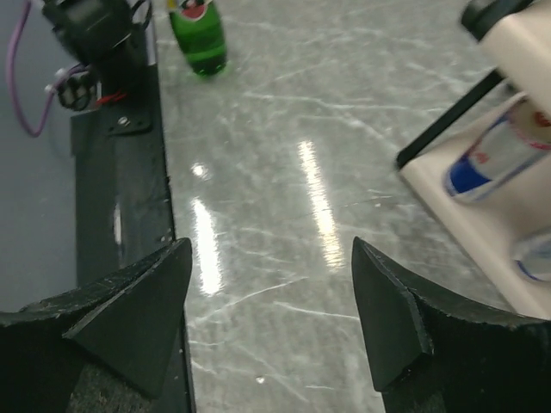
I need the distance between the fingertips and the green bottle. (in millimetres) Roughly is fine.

Approx. 373 mm.

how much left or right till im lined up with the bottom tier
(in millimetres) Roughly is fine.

Right: 241 mm.

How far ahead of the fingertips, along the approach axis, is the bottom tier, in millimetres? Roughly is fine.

Approx. 149 mm.

